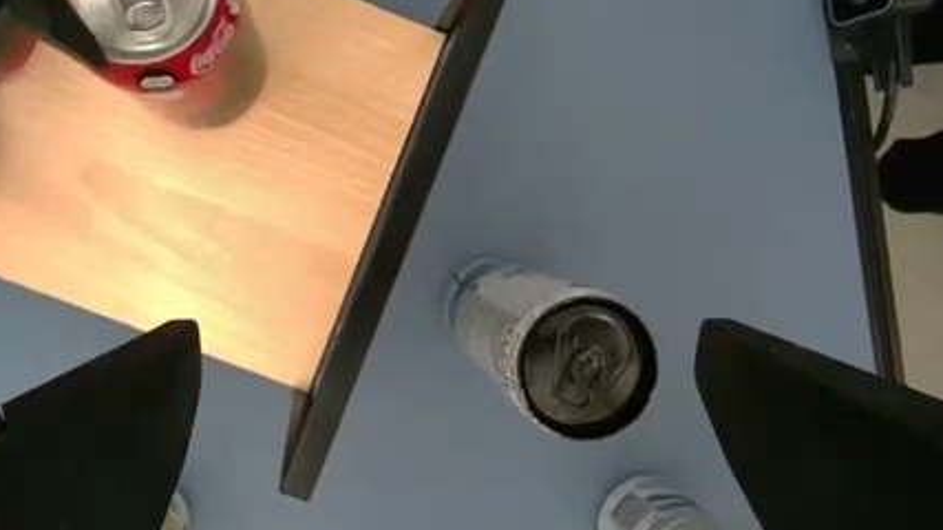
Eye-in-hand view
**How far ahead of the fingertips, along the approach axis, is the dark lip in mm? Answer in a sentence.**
Counting only the direction the gripper points, the dark lip is ahead of the jaw tips by 131 mm.

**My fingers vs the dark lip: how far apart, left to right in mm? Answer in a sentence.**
The arm's lateral step to align the jaws with the dark lip is 9 mm left.

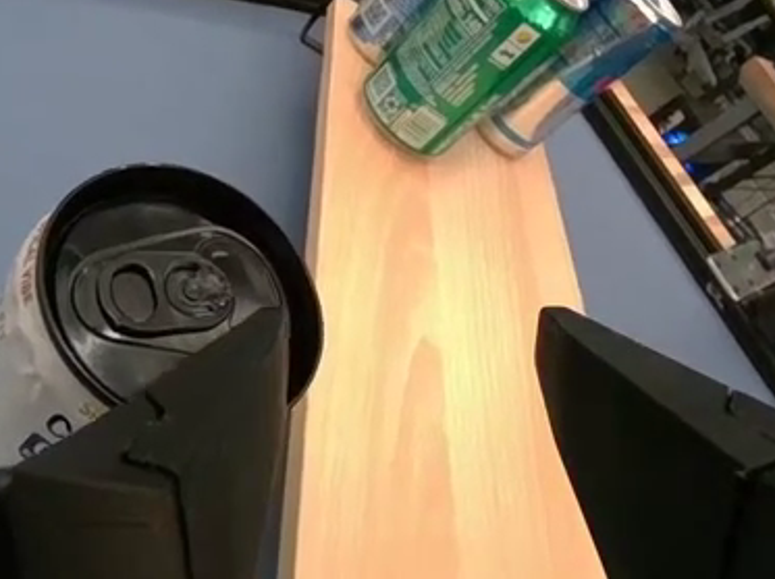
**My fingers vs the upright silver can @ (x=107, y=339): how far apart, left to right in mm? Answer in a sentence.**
The arm's lateral step to align the jaws with the upright silver can @ (x=107, y=339) is 49 mm left.

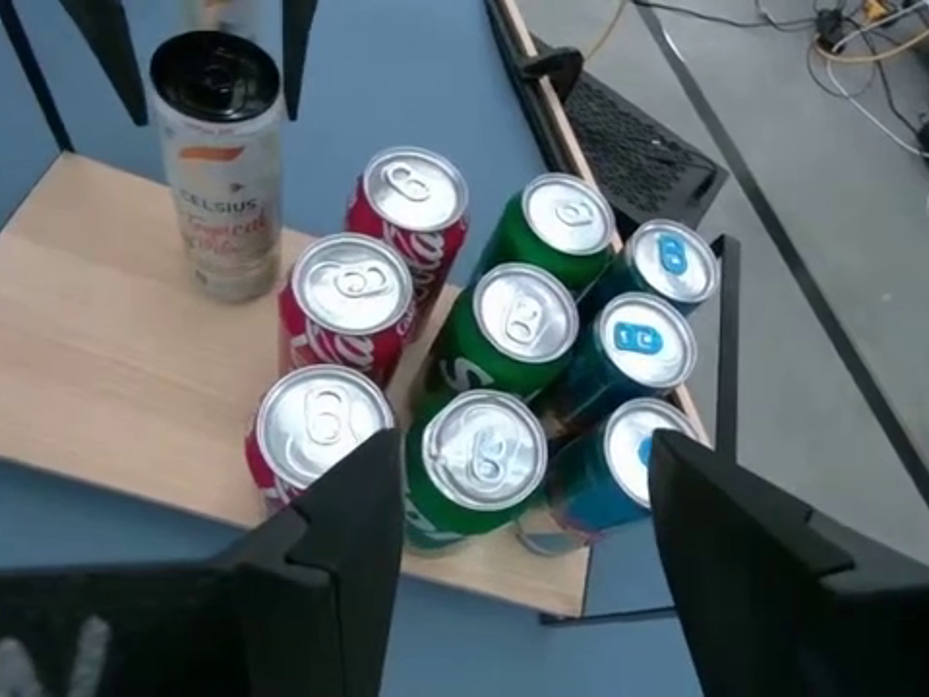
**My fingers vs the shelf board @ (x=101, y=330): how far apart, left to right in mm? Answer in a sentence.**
The arm's lateral step to align the jaws with the shelf board @ (x=101, y=330) is 230 mm left.

